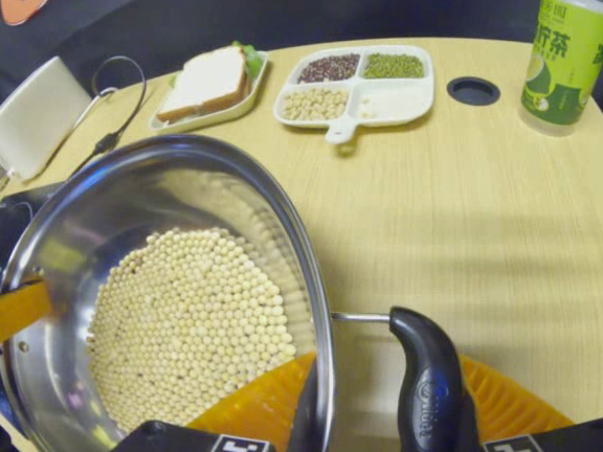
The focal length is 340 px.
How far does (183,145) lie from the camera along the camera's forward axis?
7.85 inches

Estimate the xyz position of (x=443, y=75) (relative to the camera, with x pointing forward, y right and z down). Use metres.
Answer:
(0.320, 0.151, -0.195)

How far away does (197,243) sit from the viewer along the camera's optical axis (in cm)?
24.1

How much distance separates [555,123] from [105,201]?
385 millimetres

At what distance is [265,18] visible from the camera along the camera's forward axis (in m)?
0.494

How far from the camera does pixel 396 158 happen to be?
27.1 centimetres

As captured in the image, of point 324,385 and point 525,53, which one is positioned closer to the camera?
point 324,385

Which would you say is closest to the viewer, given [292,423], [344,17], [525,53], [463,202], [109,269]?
[292,423]

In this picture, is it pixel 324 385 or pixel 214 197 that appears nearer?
pixel 324 385

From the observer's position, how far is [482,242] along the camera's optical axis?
0.205 meters

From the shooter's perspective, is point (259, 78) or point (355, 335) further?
point (259, 78)

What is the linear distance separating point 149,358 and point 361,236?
0.186 meters

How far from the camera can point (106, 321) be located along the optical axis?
0.236 metres

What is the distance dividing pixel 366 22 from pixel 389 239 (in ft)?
1.550

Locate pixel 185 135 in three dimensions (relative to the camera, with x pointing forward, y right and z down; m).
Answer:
(0.200, -0.076, -0.064)

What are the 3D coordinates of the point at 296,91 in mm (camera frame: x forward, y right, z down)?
(346, -11, -168)

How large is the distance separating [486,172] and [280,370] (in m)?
0.225

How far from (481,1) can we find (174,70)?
591 millimetres

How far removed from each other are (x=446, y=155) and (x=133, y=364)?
0.310 m

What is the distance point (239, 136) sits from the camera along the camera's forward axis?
355mm

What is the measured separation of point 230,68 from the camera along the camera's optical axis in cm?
38.0

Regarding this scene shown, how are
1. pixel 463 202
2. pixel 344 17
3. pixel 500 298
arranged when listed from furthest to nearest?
pixel 344 17 → pixel 463 202 → pixel 500 298

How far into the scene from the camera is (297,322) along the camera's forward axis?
6.92 inches
